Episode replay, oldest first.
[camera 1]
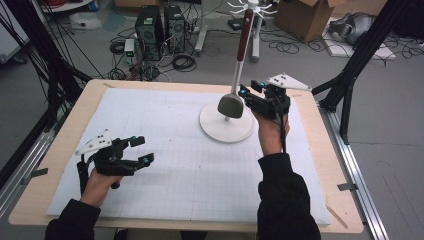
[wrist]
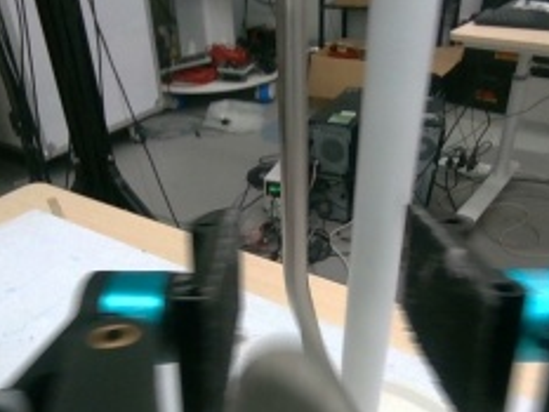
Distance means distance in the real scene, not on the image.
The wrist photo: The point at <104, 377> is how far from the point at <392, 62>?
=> approx. 11.5 cm
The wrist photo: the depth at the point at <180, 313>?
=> approx. 7.8 cm
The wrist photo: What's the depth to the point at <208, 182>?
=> approx. 220.3 cm
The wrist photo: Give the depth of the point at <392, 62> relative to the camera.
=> approx. 14.3 cm
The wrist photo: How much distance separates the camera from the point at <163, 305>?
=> approx. 7.9 cm
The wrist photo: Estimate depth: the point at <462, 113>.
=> approx. 251.9 cm
